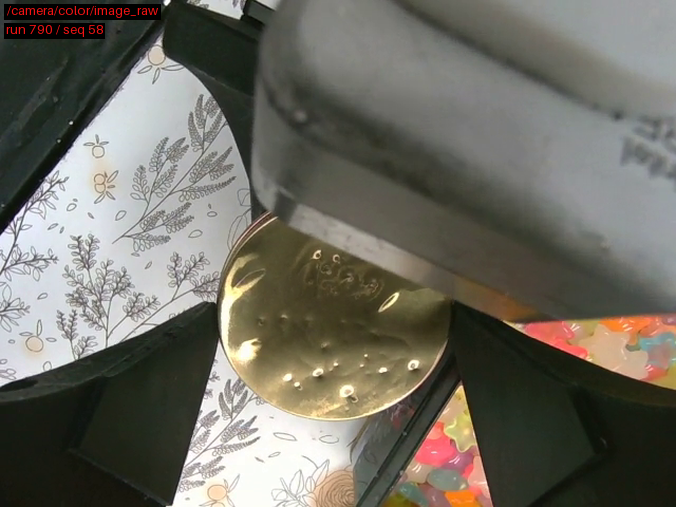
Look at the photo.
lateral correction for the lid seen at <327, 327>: 0.2 centimetres to the left
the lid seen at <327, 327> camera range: 14.4 centimetres
